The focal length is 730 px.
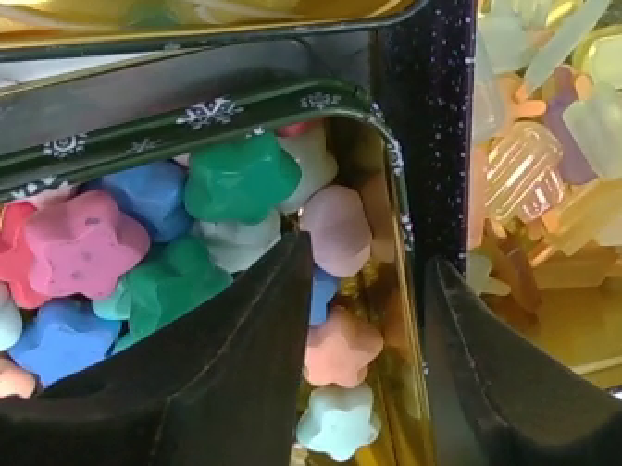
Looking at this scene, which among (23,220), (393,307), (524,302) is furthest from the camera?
(524,302)

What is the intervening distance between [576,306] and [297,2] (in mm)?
122

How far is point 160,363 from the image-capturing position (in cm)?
9.3

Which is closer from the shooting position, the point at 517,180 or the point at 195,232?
the point at 195,232

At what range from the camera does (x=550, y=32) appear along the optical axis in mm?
171

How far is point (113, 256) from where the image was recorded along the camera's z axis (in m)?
0.15

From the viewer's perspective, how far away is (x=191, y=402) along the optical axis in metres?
0.08

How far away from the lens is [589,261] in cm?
20.9

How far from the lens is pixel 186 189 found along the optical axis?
0.15 m

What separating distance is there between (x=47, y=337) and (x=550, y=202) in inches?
5.09

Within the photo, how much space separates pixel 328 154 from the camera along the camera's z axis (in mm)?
169

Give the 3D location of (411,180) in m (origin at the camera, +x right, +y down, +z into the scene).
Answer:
(0.022, -0.012, 0.157)

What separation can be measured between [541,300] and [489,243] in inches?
1.14

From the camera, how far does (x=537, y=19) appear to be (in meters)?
0.17

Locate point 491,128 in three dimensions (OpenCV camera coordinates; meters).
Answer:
(0.044, -0.026, 0.173)

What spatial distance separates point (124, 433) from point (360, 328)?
13.7 centimetres

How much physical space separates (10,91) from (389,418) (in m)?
0.14

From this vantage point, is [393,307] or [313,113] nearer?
[313,113]

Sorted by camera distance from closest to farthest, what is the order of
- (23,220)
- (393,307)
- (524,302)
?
(23,220), (393,307), (524,302)

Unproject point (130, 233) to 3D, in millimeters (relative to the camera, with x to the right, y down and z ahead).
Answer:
(-37, 0, 154)

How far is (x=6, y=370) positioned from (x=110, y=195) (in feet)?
0.17

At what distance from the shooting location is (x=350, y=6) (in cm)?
13.4

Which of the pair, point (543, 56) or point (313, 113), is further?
point (543, 56)
